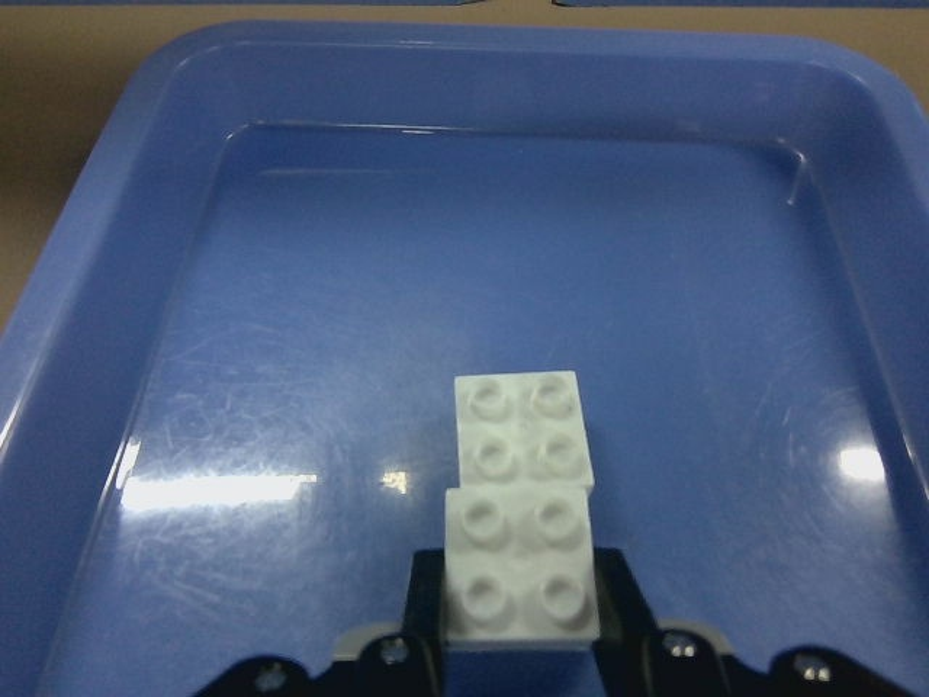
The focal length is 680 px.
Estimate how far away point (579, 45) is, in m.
0.240
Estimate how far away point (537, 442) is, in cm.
16.4
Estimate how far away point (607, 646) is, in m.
0.137
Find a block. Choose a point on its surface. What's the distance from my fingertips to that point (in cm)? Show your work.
Where the fingertips would meet: at (517, 591), depth ≈ 16.0 cm
Block: at (520, 420), depth ≈ 16.8 cm
Ahead = object depth - fingertip depth = 16.8 - 16.0 = 0.8 cm
Right of the fingertips ≈ 0.1 cm
Down from the fingertips ≈ -4.0 cm
Straight-line distance = √(ahead² + right² + down²) = √(0.8² + 0.1² + (-4.0)²) = 4.1 cm
